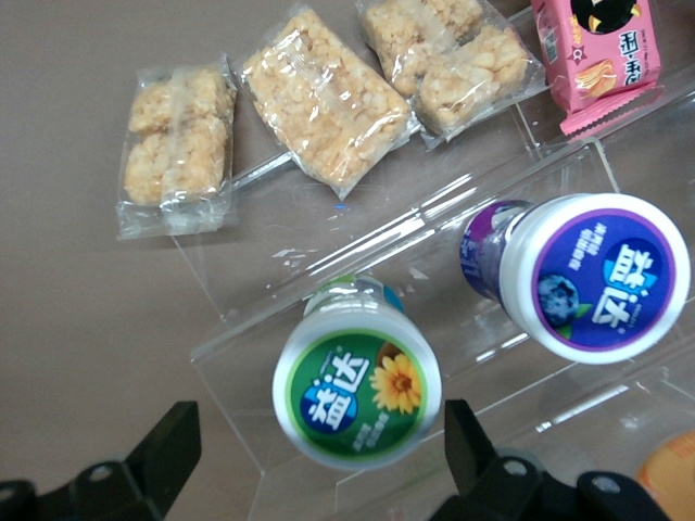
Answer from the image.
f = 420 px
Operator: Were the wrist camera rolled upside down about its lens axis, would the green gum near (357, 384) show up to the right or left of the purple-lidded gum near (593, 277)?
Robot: right
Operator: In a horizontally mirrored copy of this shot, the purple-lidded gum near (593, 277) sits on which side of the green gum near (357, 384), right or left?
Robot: left
